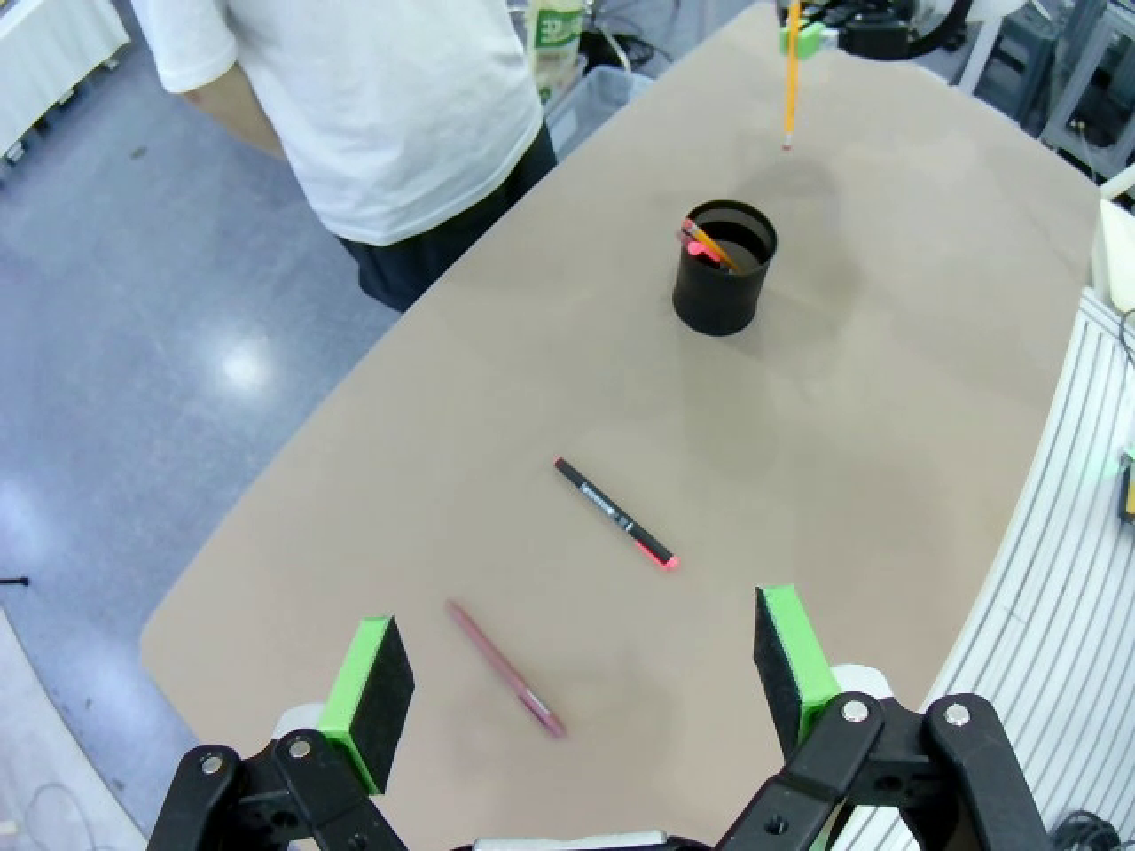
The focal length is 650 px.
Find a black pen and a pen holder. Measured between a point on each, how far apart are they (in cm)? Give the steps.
Black pen: pixel (605, 504), depth ≈ 53.2 cm
Pen holder: pixel (715, 300), depth ≈ 55.0 cm
Offset across the image ≈ 20.1 cm
Depth offset = 55.0 − 53.2 = 1.8 cm
Straight-line distance = √(offset across the image² + depth offset²) = √(20.1² + 1.8²) = 20.2 cm
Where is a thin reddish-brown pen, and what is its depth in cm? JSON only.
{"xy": [502, 665], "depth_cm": 49.2}
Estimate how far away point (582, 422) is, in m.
0.571
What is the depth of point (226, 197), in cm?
200.2
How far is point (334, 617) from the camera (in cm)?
51.7
